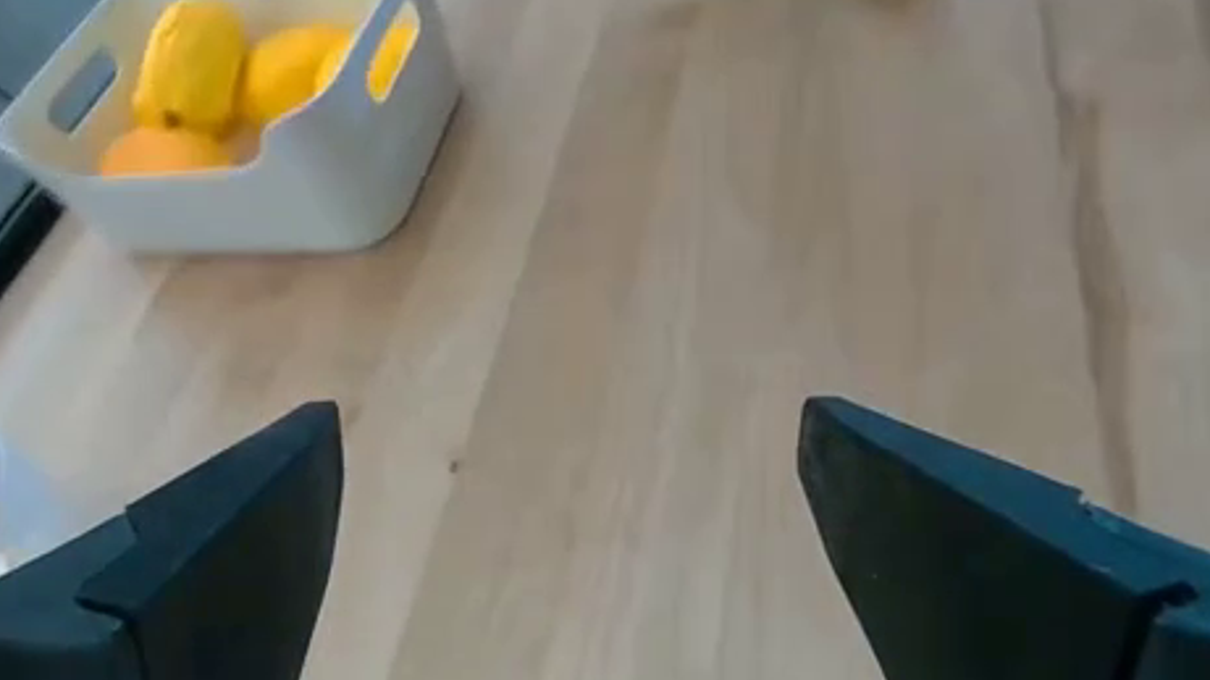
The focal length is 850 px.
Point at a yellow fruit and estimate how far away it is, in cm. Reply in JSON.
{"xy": [198, 40], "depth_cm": 40.4}
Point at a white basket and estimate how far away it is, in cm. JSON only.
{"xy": [318, 198], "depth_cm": 35.2}
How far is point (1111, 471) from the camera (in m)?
0.22
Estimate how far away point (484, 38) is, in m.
0.46
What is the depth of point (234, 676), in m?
0.08
